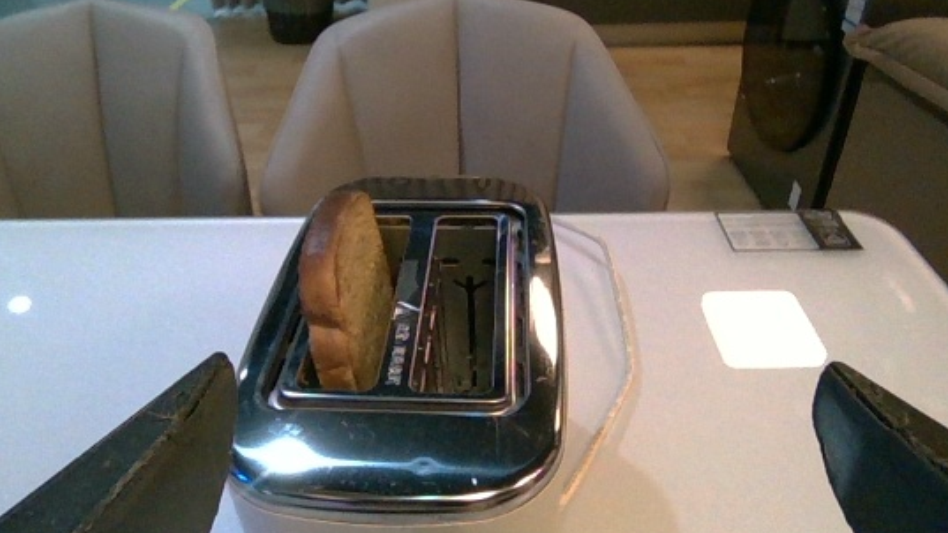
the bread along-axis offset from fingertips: 21.1 cm.
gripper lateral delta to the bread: 6.9 cm to the left.
